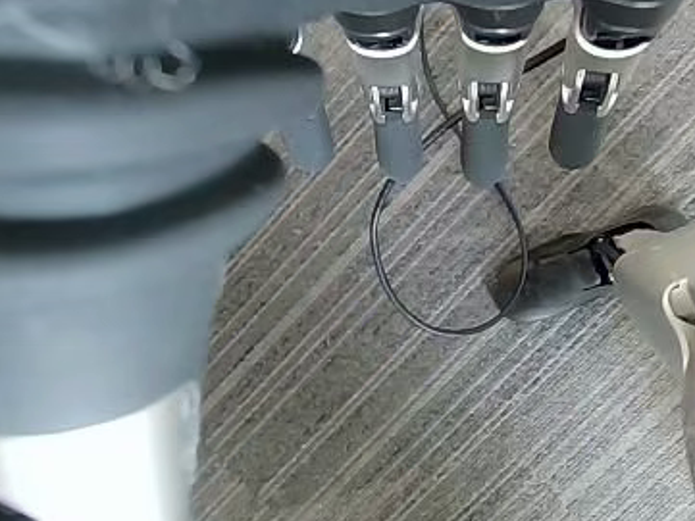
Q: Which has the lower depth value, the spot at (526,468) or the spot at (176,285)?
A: The spot at (176,285).
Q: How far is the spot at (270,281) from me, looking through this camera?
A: Around 57.9 centimeters.
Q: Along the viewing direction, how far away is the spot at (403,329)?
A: Around 56.5 centimeters.
